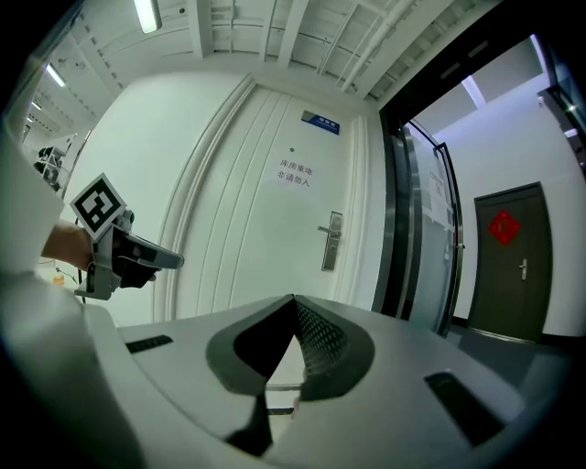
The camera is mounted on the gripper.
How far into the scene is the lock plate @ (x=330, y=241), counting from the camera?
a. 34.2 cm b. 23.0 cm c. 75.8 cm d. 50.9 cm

c

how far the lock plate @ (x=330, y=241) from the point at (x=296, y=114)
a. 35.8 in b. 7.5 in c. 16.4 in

a

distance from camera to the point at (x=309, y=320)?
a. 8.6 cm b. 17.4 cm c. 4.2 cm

a

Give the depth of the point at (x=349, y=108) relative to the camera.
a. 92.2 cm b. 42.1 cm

a

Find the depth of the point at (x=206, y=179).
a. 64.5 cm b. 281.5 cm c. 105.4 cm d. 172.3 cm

a

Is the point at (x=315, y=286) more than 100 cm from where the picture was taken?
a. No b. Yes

a

